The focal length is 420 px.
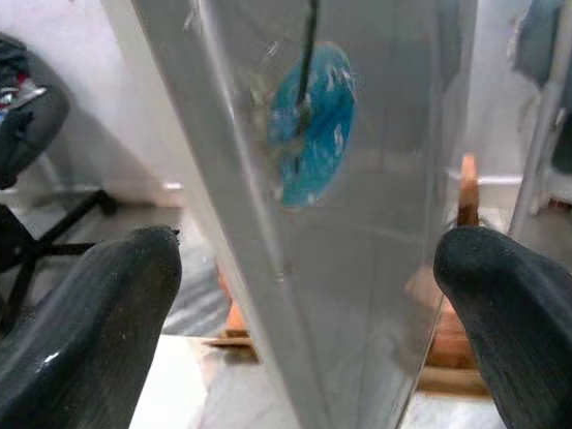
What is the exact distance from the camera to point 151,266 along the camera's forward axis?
8.3 centimetres

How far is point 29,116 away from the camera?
1.004 m

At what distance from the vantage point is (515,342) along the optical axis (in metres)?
0.072

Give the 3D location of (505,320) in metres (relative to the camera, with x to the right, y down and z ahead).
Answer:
(0.039, 0.019, 0.075)

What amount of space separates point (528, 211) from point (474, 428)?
40.6 centimetres

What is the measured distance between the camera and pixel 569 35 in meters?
0.559

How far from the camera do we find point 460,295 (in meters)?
0.091

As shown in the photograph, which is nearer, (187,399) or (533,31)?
(533,31)

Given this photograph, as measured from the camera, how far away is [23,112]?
1.000 metres

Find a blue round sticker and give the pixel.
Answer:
(314,120)

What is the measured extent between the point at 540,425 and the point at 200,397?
3.039 ft

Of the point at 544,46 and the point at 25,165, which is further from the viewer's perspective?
the point at 25,165

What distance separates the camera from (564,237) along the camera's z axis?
3.113 ft

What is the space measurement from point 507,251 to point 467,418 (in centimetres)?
83.8

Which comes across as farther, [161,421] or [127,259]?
[161,421]

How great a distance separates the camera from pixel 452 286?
9.4 centimetres

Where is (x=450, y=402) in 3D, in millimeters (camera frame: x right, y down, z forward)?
(316, 362, 798)

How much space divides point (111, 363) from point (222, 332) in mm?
980
